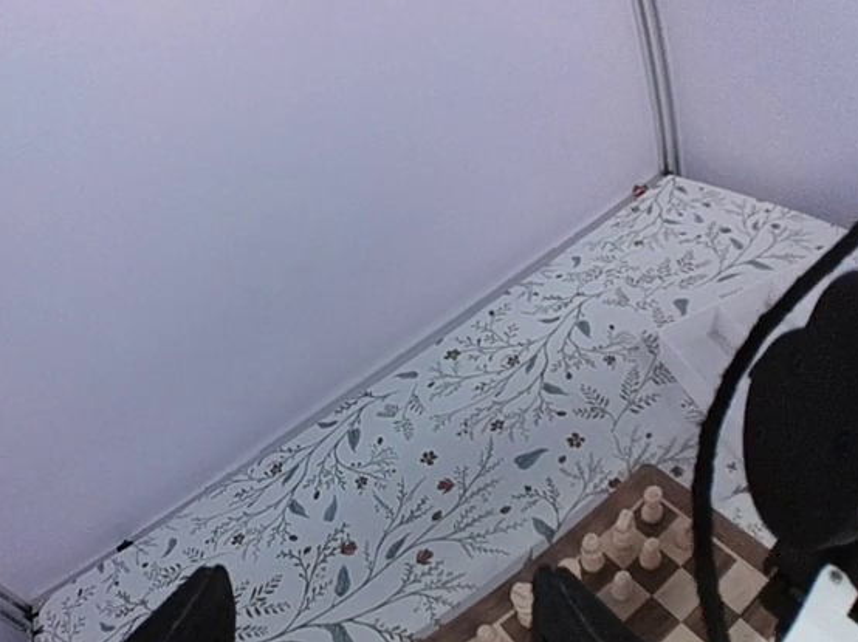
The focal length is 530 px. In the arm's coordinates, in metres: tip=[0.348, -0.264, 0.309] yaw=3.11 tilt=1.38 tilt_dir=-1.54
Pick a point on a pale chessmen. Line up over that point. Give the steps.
Pale chessmen: at (654, 495)
Going straight down, the gripper lands: below the image
Offset right in the image ≈ 0.122 m
Offset up in the image ≈ 0.151 m
Image right, in the arm's axes = (cos(yaw), sin(yaw)) = (cos(3.11), sin(3.11)) = (-1.000, 0.032)
Image up, in the arm's axes = (-sin(yaw), cos(yaw)) = (-0.032, -1.000)
Move = offset right × image right + offset up × image up = 0.122 × (-1.000, 0.032) + 0.151 × (-0.032, -1.000) = (-0.127, -0.147) m
Goal = tip + move = (0.348, -0.264) + (-0.127, -0.147) = (0.221, -0.411) m
Distance to move = √((-0.127)² + (-0.147)²) = 0.194 m
Lined up to begin with (within 0.02 m)? 0.194 ≥ 0.02, so no
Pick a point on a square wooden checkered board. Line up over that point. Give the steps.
Square wooden checkered board: at (660, 611)
Going straight down, the gripper lands: below the image
Offset right in the image ≈ 0.105 m
Offset up in the image ≈ 0.072 m
Image right, in the arm's axes = (cos(yaw), sin(yaw)) = (cos(3.11), sin(3.11)) = (-1.000, 0.032)
Image up, in the arm's axes = (-sin(yaw), cos(yaw)) = (-0.032, -1.000)
Move = offset right × image right + offset up × image up = 0.105 × (-1.000, 0.032) + 0.072 × (-0.032, -1.000) = (-0.107, -0.069) m
Goal = tip + move = (0.348, -0.264) + (-0.107, -0.069) = (0.241, -0.333) m
Distance to move = √((-0.107)² + (-0.069)²) = 0.127 m
Lined up to begin with (within 0.02 m)? 0.127 ≥ 0.02, so no
